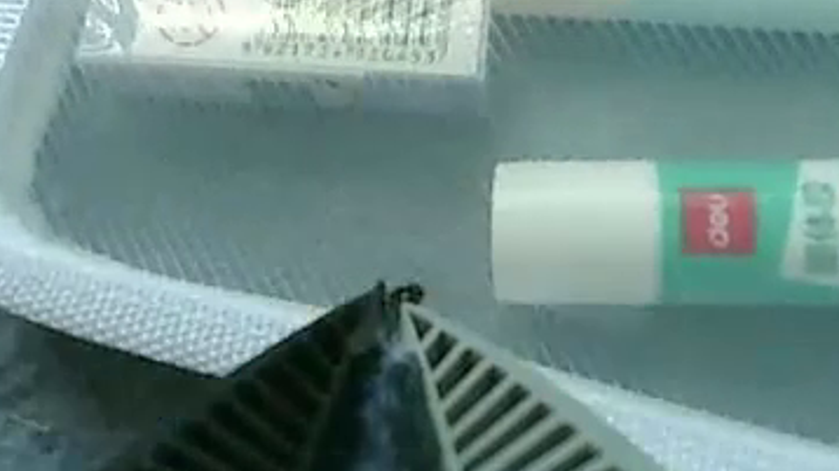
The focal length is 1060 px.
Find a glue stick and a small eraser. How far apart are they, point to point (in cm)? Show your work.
Glue stick: at (830, 230), depth ~ 13.9 cm
Small eraser: at (287, 31), depth ~ 15.8 cm
Offset across the image ~ 7.9 cm
Depth offset = 15.8 - 13.9 = 1.9 cm
Distance = sqrt(offset across the image**2 + depth offset**2) = sqrt(7.9**2 + 1.9**2) = 8.1 cm
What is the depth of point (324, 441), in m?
0.108
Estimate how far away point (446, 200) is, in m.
0.160
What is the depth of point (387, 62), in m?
0.154
